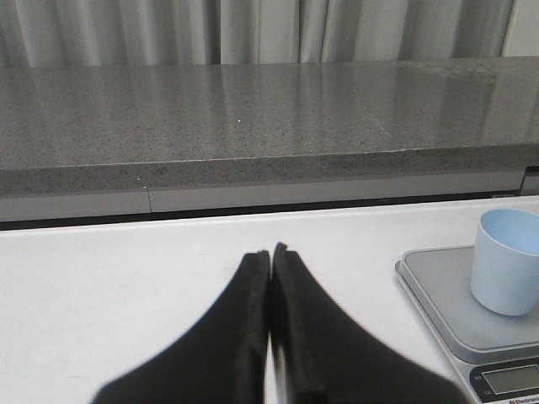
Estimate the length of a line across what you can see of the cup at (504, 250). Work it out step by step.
Real span: about 9.9 cm
Opposite edges: (504, 209), (504, 314)
Span in the image = 314 - 209 = 105 px
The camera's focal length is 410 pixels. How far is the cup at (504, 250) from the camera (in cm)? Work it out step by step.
Depth = focal length * real span / span in the image = 410 * 9.9 / 105 = 38.7 cm
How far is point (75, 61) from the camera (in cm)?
109.3
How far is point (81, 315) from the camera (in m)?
0.450
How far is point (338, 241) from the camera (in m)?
0.566
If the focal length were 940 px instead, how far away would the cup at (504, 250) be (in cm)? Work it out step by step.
Depth = focal length * real span / span in the image = 940 * 9.9 / 105 = 88.6 cm
